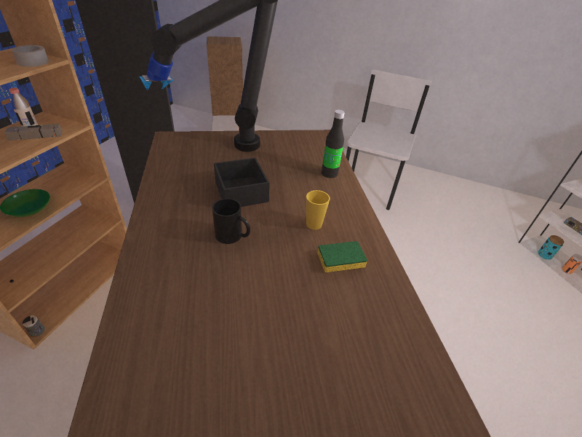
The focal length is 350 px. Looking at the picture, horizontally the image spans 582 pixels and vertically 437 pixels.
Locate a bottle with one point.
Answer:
(334,147)

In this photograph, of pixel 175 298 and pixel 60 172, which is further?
pixel 60 172

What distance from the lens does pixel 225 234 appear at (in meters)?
0.926

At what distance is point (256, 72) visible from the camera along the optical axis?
1147mm

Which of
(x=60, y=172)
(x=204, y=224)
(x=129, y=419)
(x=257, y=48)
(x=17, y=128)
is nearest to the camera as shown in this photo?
(x=129, y=419)

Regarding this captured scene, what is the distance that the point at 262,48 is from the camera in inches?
43.30

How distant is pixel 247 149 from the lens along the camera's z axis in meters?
1.312

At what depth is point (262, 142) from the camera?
1385 millimetres

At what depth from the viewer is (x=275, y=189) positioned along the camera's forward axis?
1.154m

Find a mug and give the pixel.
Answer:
(228,223)

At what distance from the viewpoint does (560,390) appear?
167.2cm

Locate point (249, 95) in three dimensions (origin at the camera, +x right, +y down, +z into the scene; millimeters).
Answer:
(-141, -424, 1196)

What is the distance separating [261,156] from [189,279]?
610 mm

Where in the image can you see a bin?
(242, 177)

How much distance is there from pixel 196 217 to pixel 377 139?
6.014 ft

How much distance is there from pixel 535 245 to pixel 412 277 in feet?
3.339

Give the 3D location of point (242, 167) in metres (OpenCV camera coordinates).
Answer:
(-0.160, -0.170, 1.155)

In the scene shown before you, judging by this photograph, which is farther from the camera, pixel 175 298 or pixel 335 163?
pixel 335 163

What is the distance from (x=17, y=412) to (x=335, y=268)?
1.528 meters

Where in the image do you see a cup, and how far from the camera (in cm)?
[316, 210], 95.7 cm

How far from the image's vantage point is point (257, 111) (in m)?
1.283
